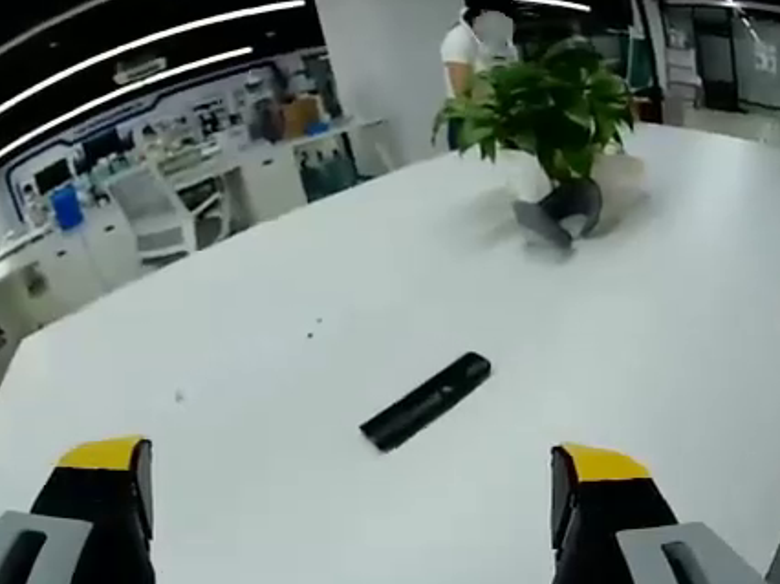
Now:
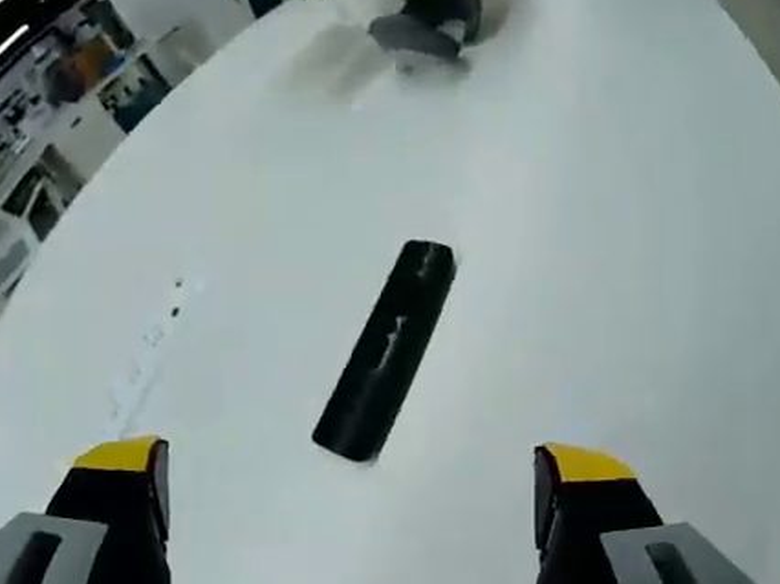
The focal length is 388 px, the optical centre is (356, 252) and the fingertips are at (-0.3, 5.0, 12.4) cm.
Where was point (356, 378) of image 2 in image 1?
[404, 406]
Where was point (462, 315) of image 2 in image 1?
[483, 404]
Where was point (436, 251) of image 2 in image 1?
[483, 363]
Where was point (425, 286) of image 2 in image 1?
[468, 377]
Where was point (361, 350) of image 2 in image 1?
[414, 394]
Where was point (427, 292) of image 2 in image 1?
[467, 381]
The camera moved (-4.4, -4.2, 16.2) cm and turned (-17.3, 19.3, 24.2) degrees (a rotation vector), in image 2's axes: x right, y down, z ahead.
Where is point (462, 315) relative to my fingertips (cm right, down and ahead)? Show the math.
Same point in image 1: (483, 404)
Lens distortion: too large to triangulate
Estimated depth ~ 23.8 cm
Right of the camera ~ 6.7 cm
Down from the camera ~ 4.0 cm
Offset = (right, down, depth) - fingertips = (6.7, 4.0, 23.8) - (-0.3, 5.0, 12.4) = (7.0, -1.0, 11.4) cm
If I closed now, would that point be between the fingertips? no
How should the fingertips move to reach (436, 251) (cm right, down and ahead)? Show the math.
Same point in image 1: (483, 363)
Lens distortion: too large to triangulate
Estimated depth ~ 26.0 cm
Right of the camera = (x - centre x) * depth / focal length = (436 - 356) * 26.0 / 388 = 5.4 cm
Down from the camera = (y - centre y) * depth / focal length = (251 - 252) * 26.0 / 388 = -0.1 cm
Offset = (right, down, depth) - fingertips = (5.4, -0.1, 26.0) - (-0.3, 5.0, 12.4) = (5.7, -5.1, 13.6) cm
If I closed now, would that point be between the fingertips? no
